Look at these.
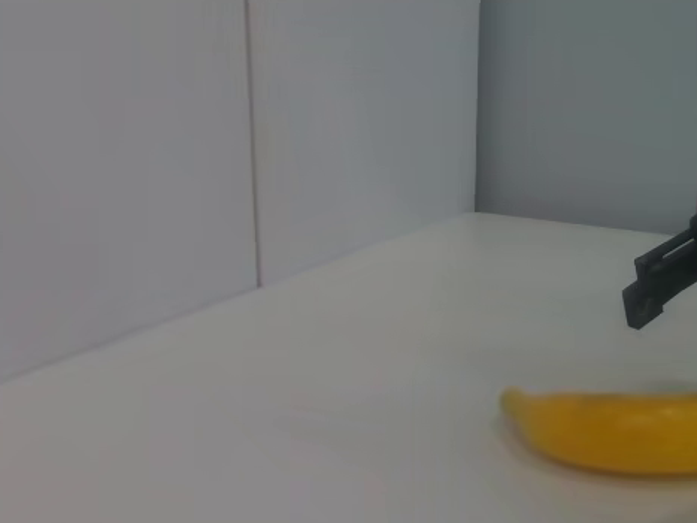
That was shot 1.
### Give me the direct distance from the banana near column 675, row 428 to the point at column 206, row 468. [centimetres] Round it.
22

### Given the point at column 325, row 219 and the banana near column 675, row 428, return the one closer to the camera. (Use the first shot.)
banana near column 675, row 428

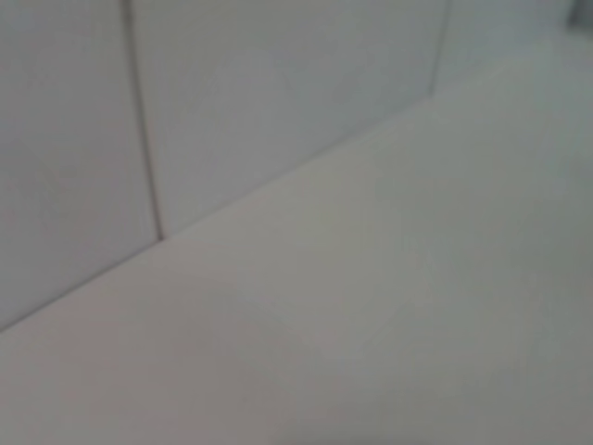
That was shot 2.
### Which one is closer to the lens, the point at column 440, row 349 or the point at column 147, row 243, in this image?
point at column 440, row 349

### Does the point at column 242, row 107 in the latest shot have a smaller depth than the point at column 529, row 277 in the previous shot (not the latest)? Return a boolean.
true

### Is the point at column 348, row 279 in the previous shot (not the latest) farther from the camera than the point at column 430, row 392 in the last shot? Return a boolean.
true

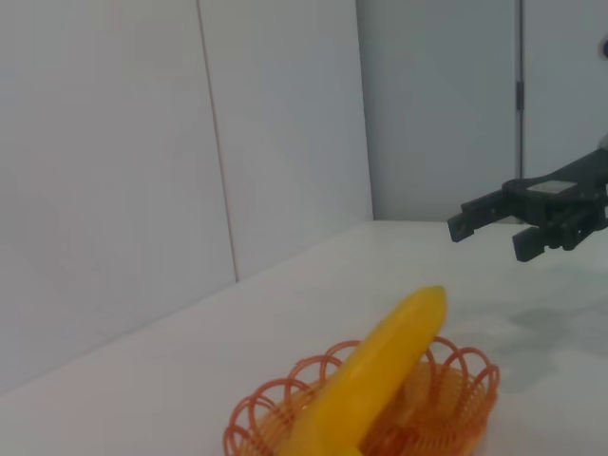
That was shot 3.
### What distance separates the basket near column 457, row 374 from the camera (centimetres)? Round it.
39

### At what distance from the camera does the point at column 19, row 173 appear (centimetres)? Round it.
49

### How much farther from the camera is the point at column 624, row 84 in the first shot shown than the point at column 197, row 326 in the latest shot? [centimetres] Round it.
33

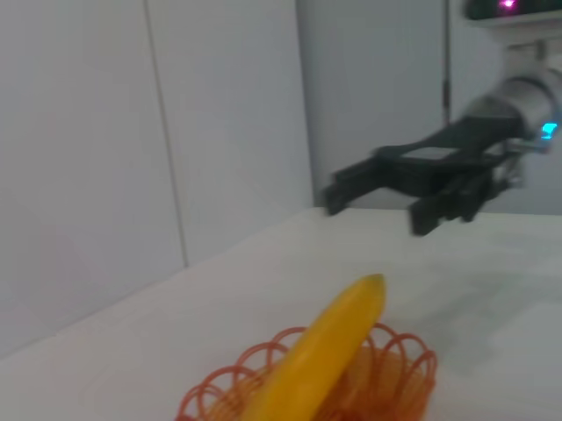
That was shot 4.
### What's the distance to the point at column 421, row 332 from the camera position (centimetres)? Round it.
47

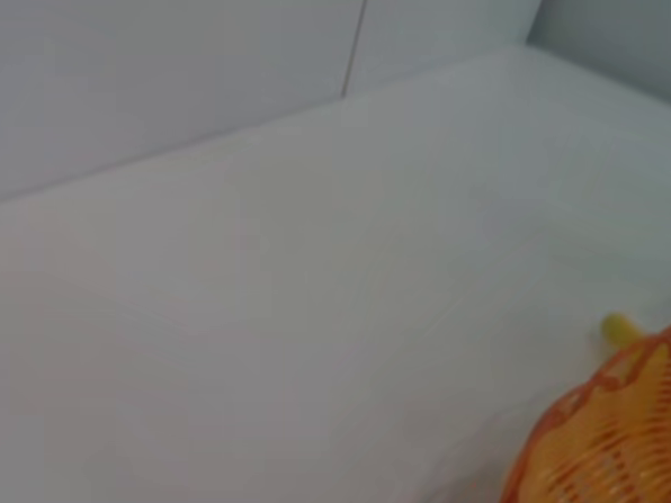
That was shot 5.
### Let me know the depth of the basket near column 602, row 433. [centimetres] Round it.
28

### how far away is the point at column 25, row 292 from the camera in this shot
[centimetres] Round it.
32

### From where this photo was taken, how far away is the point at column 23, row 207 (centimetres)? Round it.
37

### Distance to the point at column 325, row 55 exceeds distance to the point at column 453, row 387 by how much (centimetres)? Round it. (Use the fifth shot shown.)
20

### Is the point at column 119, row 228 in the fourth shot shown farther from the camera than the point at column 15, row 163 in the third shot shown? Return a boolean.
true

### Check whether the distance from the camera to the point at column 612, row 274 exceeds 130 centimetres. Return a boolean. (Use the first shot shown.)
false

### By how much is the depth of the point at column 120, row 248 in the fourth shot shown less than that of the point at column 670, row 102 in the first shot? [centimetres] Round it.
30

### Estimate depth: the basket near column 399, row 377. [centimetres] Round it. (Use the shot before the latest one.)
37

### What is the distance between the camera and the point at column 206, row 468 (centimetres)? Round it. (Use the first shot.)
44

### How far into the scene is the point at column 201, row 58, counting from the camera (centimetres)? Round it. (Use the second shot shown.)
43

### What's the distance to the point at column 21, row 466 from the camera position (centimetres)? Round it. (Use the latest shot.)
25

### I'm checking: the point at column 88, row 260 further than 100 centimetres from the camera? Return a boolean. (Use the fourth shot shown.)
false

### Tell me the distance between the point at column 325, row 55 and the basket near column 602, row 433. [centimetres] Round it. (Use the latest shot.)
35

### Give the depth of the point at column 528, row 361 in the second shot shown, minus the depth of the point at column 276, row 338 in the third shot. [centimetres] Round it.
-16

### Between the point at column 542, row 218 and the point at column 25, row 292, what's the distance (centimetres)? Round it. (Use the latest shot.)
33

